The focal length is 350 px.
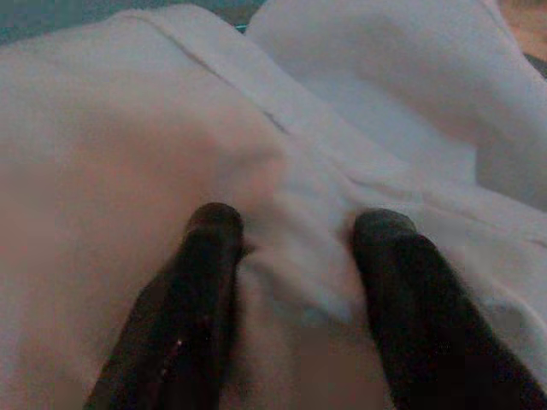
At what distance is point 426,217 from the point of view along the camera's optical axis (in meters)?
0.098

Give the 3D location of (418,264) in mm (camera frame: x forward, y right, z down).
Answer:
(67, 28, 12)

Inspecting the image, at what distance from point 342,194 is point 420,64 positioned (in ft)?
0.163

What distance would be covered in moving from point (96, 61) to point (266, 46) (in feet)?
0.167

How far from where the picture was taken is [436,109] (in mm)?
112

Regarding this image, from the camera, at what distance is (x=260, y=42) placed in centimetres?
11.0

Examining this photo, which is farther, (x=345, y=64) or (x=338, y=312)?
(x=345, y=64)

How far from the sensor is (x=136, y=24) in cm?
10.1

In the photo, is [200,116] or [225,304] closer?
[225,304]

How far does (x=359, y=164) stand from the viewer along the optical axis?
0.329 ft

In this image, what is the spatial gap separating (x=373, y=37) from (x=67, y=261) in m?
0.107

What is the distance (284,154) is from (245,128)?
0.013 meters

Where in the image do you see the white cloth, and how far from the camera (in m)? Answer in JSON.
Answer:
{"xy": [291, 171], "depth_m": 0.093}

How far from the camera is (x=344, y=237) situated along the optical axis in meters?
0.089

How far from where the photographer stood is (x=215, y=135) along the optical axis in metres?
0.093

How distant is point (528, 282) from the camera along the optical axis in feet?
0.271

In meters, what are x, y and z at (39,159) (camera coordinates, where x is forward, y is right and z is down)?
(0.086, -0.061, -0.012)
